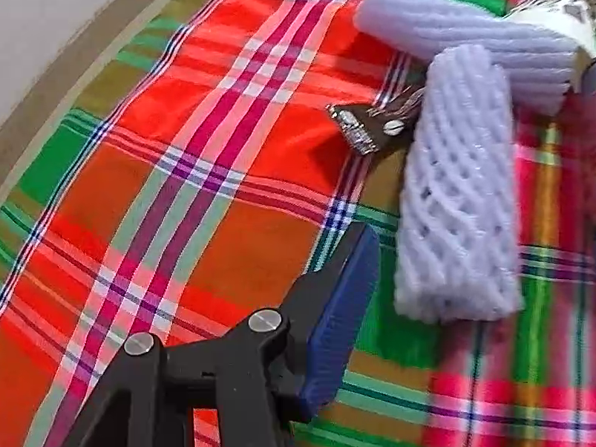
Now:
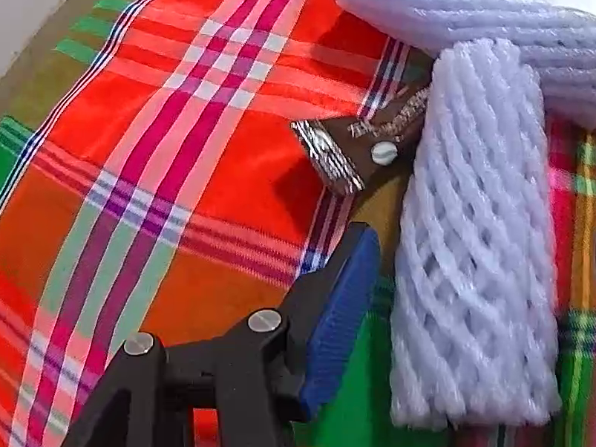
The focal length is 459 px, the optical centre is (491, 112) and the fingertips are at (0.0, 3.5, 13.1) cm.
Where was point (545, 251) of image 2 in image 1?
[510, 193]
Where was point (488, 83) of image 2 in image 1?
[467, 75]
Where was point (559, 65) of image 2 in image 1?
[522, 66]
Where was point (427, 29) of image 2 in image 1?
[424, 43]
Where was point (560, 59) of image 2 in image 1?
[523, 62]
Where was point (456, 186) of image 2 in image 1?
[444, 145]
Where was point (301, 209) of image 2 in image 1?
[332, 168]
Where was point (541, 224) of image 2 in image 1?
[507, 173]
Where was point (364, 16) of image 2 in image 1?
[375, 35]
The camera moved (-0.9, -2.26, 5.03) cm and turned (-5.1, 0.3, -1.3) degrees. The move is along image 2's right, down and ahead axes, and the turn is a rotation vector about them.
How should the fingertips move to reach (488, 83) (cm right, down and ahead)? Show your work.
Match in image 1: (467, 75)
Lens distortion: small
With the camera's turn undone = (467, 75) rotated by (5.1, -0.3, 1.3) degrees = (466, 33)
Parallax in y = 33 − 83 = -50 px
Pixels from centre = 33 − 112 = -79 px
Depth = (focal length × move down − pixels from centre × move ahead) / parallax = (459 × (-2.26) − (-79) × 5.03) / (-50) = (-1037.34 − (-397.37)) / (-50) = -639.97 / (-50) = 12.8 cm
Right of the camera = (x − centre x) × depth / focal length = (488 − 491) × 12.8 / 459 = -0.1 cm
Down from the camera = (y − centre y) × depth / focal length = (83 − 112) × 12.8 / 459 = -0.8 cm
From the fingertips = (right, down, depth) − fingertips = (-0.1, -0.8, 12.8) − (0.0, 3.5, 13.1) = (-0.1, -4.3, -0.3) cm
If I closed now, would that point be between the fingertips? no
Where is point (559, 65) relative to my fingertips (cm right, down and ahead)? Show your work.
Match in image 1: (522, 66)
Lens distortion: small
With the camera's turn undone = (522, 66) rotated by (5.1, -0.3, 1.3) degrees = (521, 25)
Parallax in y = 25 − 65 = -40 px
Pixels from centre = 25 − 112 = -87 px
Depth = (focal length × move down − pixels from centre × move ahead) / parallax = (459 × (-2.26) − (-87) × 5.03) / (-40) = (-1037.34 − (-437.61)) / (-40) = -599.73 / (-40) = 15.0 cm
Right of the camera = (x − centre x) × depth / focal length = (559 − 491) × 15.0 / 459 = 2.2 cm
Down from the camera = (y − centre y) × depth / focal length = (65 − 112) × 15.0 / 459 = -1.5 cm
From the fingertips = (right, down, depth) − fingertips = (2.2, -1.5, 15.0) − (0.0, 3.5, 13.1) = (2.2, -5.0, 1.9) cm
If I closed now, would that point be between the fingertips? no
